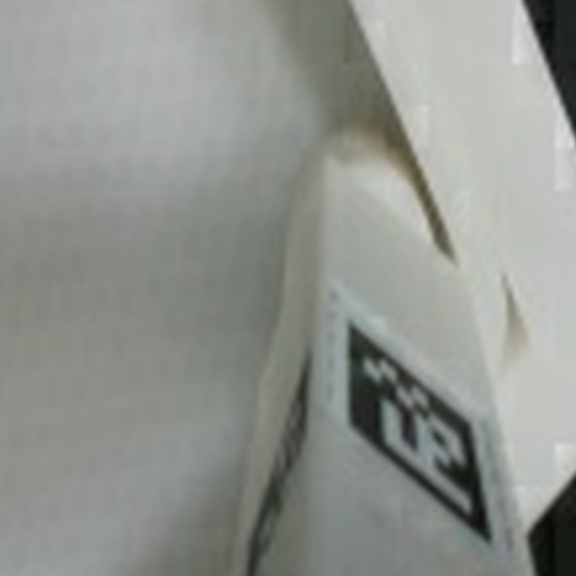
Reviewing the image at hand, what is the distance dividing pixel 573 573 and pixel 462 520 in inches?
5.01

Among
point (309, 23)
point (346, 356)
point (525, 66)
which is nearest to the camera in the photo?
point (346, 356)

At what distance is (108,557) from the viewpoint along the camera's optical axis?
0.215m

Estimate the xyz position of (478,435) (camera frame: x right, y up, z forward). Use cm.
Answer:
(2.8, -1.2, 11.9)

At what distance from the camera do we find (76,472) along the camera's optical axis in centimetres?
21.2

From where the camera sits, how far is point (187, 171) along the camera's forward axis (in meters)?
0.200

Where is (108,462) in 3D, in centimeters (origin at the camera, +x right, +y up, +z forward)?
(-4.4, -2.4, 21.1)

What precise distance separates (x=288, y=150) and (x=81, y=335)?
0.184ft

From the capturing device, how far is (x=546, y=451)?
177 millimetres

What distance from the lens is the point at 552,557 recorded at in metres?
0.212

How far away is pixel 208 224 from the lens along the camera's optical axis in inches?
7.93

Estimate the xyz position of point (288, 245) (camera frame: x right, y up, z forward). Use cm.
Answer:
(0.0, 0.6, 19.4)

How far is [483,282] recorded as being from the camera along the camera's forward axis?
0.173 metres

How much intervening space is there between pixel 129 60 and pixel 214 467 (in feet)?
0.195

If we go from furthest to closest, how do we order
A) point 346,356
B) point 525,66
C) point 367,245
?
1. point 525,66
2. point 367,245
3. point 346,356

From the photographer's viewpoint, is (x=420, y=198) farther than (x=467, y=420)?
Yes

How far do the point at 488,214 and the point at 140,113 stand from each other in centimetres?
8.2

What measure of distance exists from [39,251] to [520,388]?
11.3 centimetres

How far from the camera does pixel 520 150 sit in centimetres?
16.8

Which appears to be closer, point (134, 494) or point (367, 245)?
point (367, 245)

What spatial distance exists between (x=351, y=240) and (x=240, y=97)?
0.065m

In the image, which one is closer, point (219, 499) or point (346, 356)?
point (346, 356)

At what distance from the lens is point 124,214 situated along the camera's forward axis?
0.662ft
